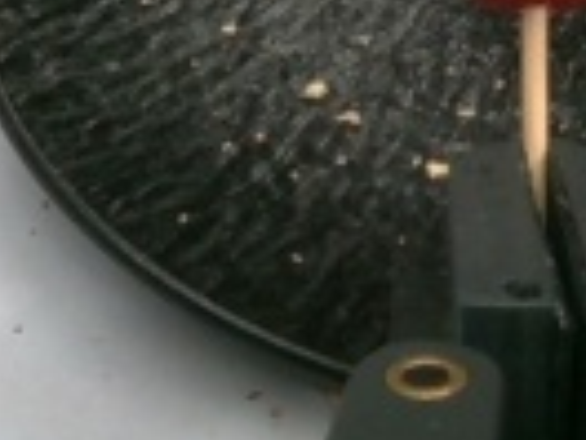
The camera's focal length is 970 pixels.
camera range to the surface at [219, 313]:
15 centimeters
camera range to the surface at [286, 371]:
17 centimeters
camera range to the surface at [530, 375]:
8 centimeters
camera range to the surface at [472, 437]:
7 centimeters
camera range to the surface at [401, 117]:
19 centimeters
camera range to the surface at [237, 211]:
17 centimeters
